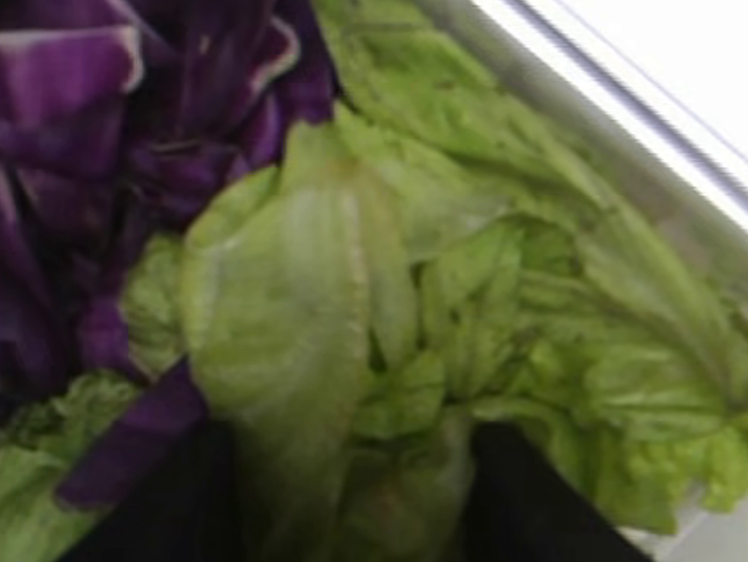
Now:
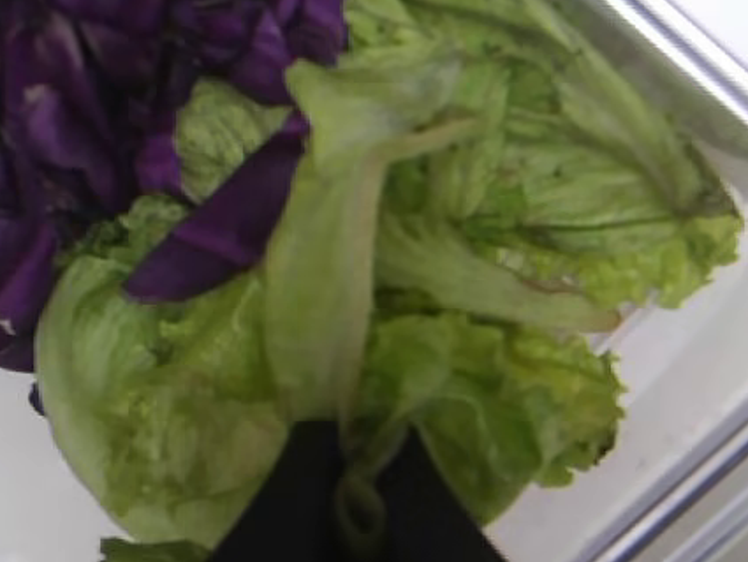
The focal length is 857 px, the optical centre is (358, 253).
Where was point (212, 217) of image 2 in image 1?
[167, 399]
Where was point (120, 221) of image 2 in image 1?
[54, 405]
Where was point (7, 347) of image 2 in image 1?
out of view
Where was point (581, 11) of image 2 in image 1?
[613, 162]
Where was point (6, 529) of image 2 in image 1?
out of view
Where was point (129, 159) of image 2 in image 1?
[69, 326]
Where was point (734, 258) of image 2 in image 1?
out of view
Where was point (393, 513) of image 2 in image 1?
on the gripper
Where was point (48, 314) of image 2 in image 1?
out of view
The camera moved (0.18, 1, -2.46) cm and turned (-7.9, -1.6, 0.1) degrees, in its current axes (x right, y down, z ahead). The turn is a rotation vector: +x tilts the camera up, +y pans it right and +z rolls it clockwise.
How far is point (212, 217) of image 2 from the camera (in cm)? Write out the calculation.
Same point in image 1: (167, 399)
Lens distortion: small
Corrected for the turn = (167, 399) rotated by (7.9, 1.6, -0.1) degrees = (195, 279)
Parallax in y = 279 - 217 = 62 px
Pixels from centre = 279 - 253 = 26 px
Depth = (focal length * move down - pixels from centre * move ahead) / parallax = (857 * 1 - 26 * (-2.46)) / 62 = (857 - (-63.96)) / 62 = 920.96 / 62 = 14.9 cm
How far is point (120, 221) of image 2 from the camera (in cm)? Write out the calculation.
Same point in image 1: (54, 405)
Lens distortion: small
Corrected for the turn = (54, 405) rotated by (7.9, 1.6, -0.1) degrees = (85, 285)
Parallax in y = 285 - 221 = 64 px
Pixels from centre = 285 - 253 = 32 px
Depth = (focal length * move down - pixels from centre * move ahead) / parallax = (857 * 1 - 32 * (-2.46)) / 64 = (857 - (-78.72)) / 64 = 935.72 / 64 = 14.6 cm
